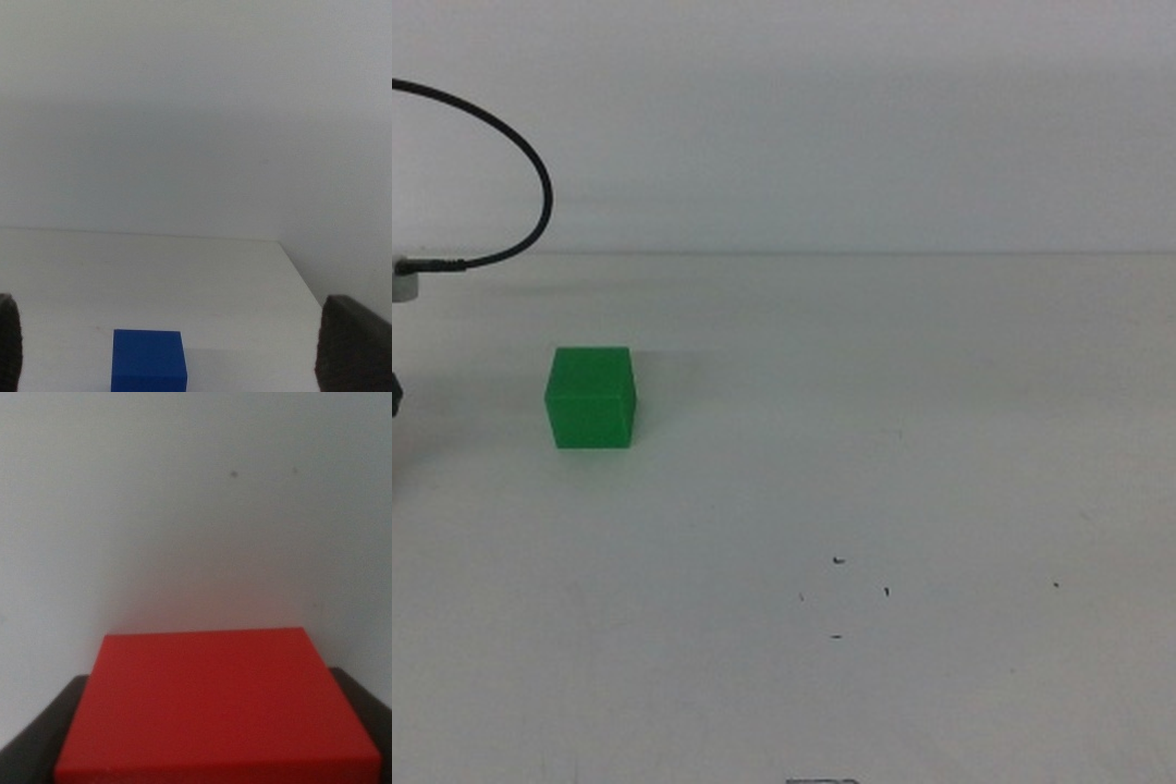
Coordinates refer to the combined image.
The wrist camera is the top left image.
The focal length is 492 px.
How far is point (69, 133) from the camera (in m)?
0.632
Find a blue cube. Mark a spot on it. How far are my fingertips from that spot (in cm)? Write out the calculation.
Where the fingertips would meet: pixel (174, 326), depth: about 11.9 cm
Blue cube: pixel (149, 359), depth: about 33.9 cm
Ahead = object depth - fingertip depth = 33.9 - 11.9 = 22.0 cm
Right of the fingertips: about -0.5 cm
Down from the fingertips: about 8.1 cm
Straight-line distance = sqrt(ahead^2 + right^2 + down^2) = sqrt(22.0^2 + (-0.5)^2 + 8.1^2) = 23.4 cm
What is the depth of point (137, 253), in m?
0.621
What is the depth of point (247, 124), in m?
0.635
